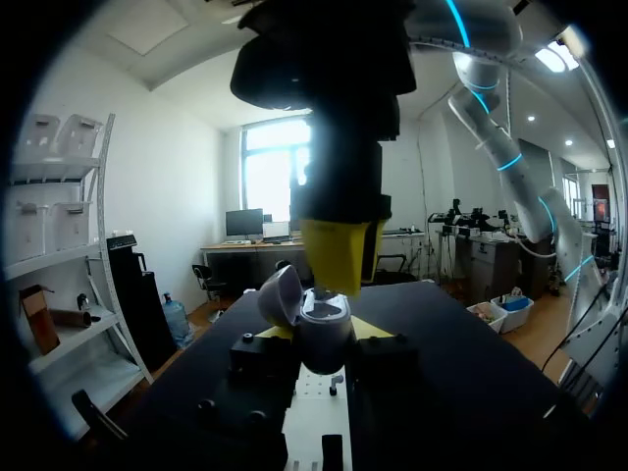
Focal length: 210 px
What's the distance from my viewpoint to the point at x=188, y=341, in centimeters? Roughly 133.9 cm.
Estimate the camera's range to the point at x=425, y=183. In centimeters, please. It's roughly 247.9 cm from the lens.
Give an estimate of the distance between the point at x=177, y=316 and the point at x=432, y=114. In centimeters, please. 385.5 cm or so.
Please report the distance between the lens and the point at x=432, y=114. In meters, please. I'd say 2.294 m.
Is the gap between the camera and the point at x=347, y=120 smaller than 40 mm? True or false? False
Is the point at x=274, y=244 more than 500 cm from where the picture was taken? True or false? False
